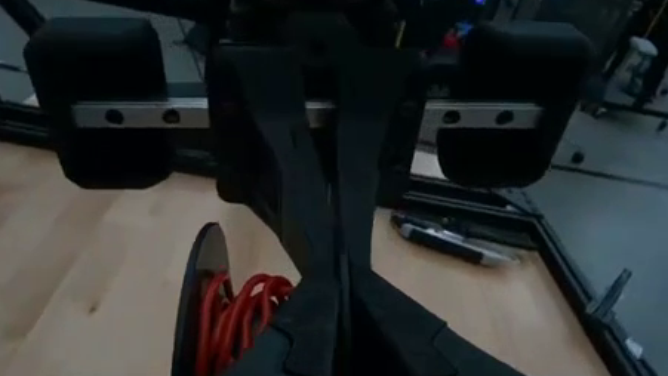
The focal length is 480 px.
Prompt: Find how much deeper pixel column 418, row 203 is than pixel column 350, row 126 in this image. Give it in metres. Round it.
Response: Roughly 0.49 m.

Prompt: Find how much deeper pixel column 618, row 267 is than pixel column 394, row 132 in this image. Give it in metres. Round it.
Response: Roughly 2.02 m.

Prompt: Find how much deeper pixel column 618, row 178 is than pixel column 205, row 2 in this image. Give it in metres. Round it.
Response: Roughly 2.14 m.

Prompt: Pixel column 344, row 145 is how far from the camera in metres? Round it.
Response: Roughly 0.14 m.

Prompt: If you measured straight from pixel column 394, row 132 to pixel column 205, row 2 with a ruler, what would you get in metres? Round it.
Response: Roughly 0.84 m.

